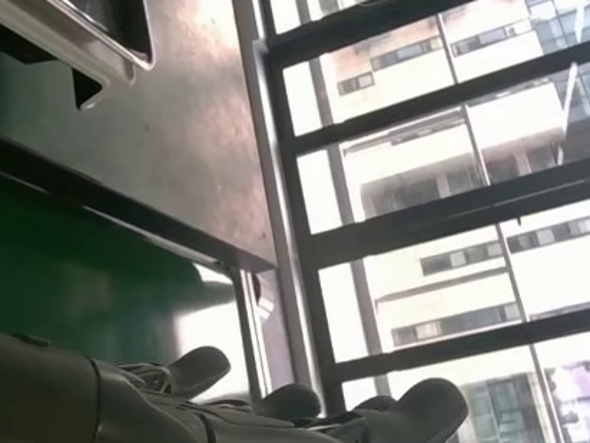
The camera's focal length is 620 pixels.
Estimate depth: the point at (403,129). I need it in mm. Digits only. 3026
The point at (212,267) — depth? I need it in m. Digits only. 0.699
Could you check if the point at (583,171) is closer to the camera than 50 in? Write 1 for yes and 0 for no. 0
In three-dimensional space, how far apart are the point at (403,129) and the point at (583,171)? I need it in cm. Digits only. 84.2
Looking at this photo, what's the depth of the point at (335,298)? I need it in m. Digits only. 3.093
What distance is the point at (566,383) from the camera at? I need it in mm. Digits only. 2570
